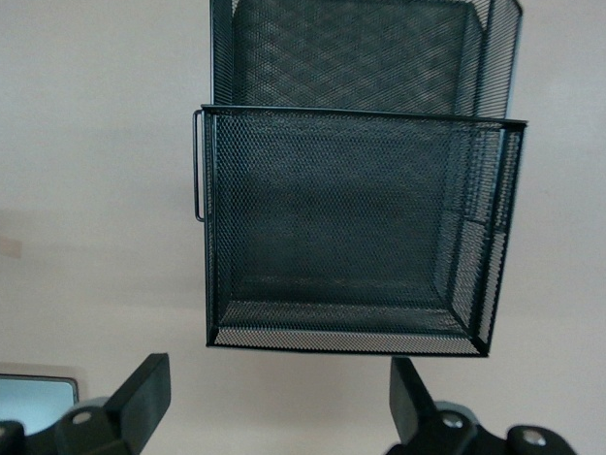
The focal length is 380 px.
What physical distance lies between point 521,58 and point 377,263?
0.283 m

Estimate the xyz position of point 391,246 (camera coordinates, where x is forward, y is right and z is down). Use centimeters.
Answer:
(45.7, 10.8, 2.4)

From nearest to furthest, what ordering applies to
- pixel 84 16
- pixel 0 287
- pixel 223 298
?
pixel 223 298 < pixel 84 16 < pixel 0 287

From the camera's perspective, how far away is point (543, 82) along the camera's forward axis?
1.377 feet

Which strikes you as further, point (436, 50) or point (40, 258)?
point (40, 258)

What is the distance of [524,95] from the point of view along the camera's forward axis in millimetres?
423

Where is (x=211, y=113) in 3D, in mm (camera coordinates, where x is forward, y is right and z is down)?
(289, -70, -87)

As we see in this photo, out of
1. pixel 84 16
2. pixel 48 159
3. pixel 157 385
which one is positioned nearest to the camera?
pixel 157 385

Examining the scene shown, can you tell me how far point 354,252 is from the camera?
0.459 m

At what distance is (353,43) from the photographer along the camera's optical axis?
40.9 centimetres

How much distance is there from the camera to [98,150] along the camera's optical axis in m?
0.436

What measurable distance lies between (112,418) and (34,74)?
0.451 meters

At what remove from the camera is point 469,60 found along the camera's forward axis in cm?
39.5

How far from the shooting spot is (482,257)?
13.19 inches

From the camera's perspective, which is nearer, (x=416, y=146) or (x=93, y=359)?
(x=416, y=146)

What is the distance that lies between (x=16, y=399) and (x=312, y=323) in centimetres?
44.2

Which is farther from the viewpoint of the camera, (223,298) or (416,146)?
(416,146)

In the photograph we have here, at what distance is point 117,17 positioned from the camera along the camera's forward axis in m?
0.405

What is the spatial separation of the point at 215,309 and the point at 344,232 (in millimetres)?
187

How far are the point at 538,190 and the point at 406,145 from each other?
17.3 centimetres

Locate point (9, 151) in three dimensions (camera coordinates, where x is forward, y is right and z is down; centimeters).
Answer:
(43.6, -34.1, -8.8)

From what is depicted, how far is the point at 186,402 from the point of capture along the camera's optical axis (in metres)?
0.508

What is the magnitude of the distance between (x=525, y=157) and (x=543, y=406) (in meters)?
0.345
